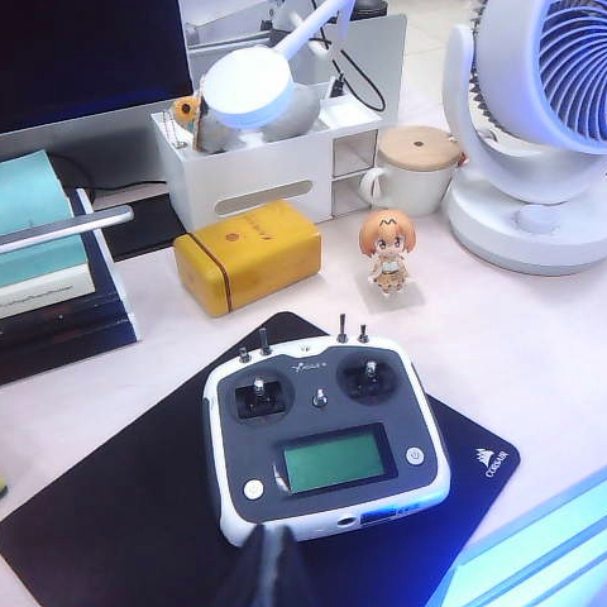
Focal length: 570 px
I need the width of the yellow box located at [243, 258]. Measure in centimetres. To fit around the yellow box located at [243, 258], the fingers should spread 9.0 cm.
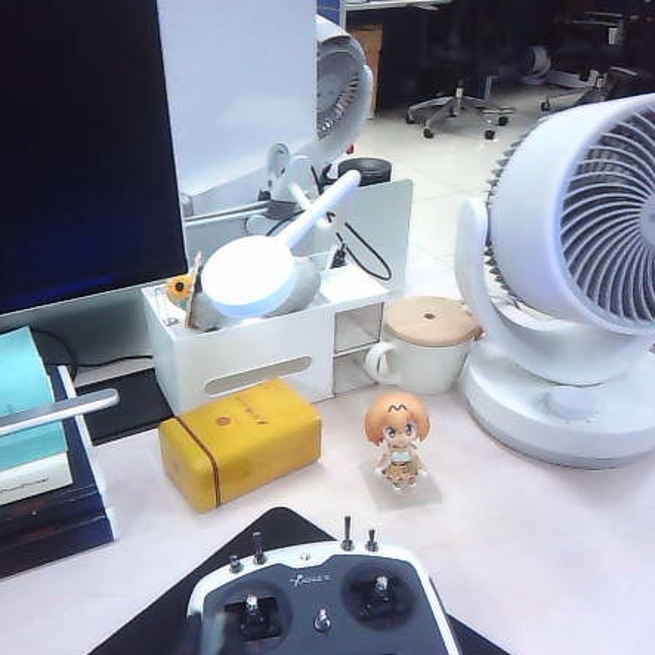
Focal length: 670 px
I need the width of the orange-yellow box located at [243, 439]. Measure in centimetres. To fit around the orange-yellow box located at [243, 439], the fingers should spread 9.1 cm.
